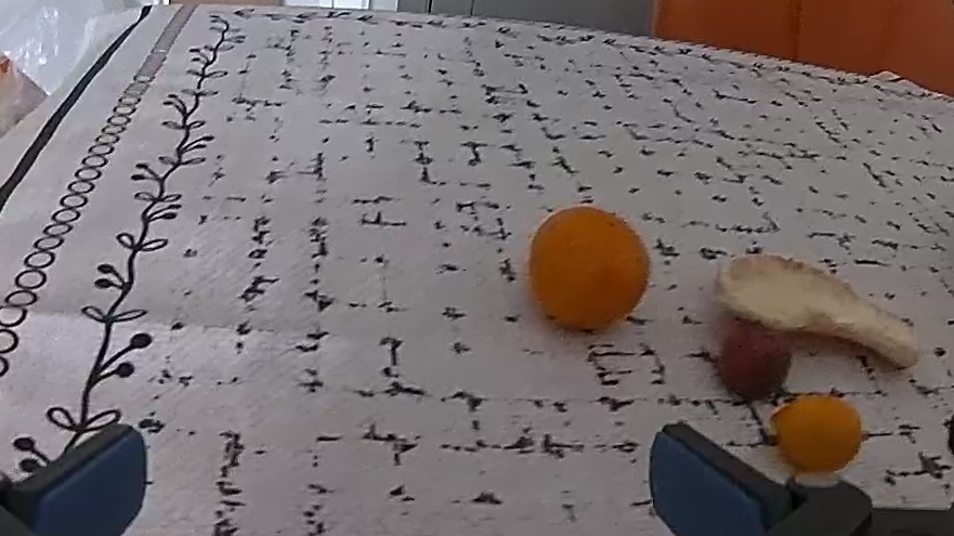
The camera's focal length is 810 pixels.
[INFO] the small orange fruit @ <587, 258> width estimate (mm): 40
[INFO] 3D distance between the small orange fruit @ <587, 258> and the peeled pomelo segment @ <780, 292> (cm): 7.4
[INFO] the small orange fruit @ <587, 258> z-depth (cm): 25.1
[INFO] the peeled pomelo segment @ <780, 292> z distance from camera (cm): 25.8
